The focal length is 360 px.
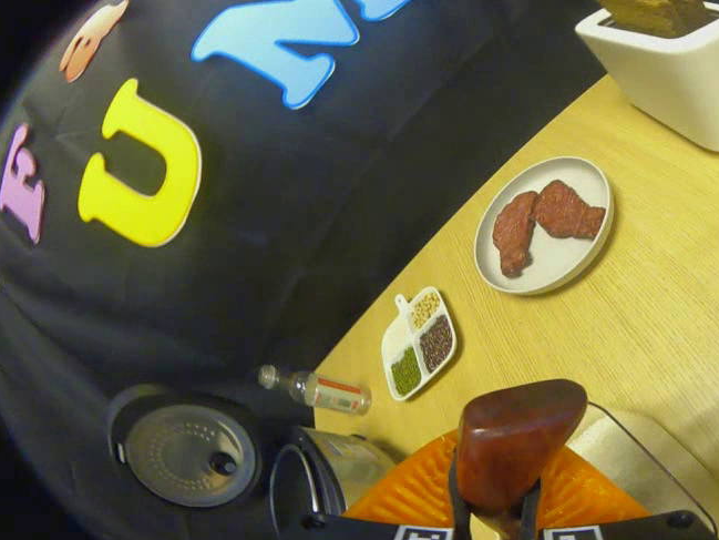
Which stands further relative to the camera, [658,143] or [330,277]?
[330,277]

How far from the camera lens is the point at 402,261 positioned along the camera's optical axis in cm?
70.1

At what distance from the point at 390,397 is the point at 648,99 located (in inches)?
22.50

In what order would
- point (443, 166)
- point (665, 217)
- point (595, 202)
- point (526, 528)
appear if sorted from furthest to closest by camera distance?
point (443, 166) → point (595, 202) → point (665, 217) → point (526, 528)

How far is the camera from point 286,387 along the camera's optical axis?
519mm

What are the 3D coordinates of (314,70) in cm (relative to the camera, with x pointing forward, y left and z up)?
(50.1, 11.1, 36.3)

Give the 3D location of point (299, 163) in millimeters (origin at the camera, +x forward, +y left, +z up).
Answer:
(591, 116, 204)

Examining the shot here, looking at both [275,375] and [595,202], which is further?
[275,375]

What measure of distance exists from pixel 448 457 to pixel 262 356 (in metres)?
0.79

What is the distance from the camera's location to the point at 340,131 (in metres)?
0.56

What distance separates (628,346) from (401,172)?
486 millimetres

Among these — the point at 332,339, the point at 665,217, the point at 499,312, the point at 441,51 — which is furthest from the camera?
the point at 332,339

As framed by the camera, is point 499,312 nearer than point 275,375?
Yes

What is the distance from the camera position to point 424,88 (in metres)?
0.52

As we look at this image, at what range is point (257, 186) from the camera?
24.04 inches

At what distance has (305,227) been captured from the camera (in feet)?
2.16

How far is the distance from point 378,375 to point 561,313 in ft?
1.15

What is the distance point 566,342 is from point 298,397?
1.329ft

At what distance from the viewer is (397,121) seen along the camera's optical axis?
1.803ft

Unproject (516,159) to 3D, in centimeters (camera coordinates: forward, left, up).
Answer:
(50.5, -24.0, 20.9)

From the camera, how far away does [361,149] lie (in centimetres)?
57.8

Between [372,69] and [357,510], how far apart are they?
2.005ft

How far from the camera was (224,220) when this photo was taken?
2.101ft
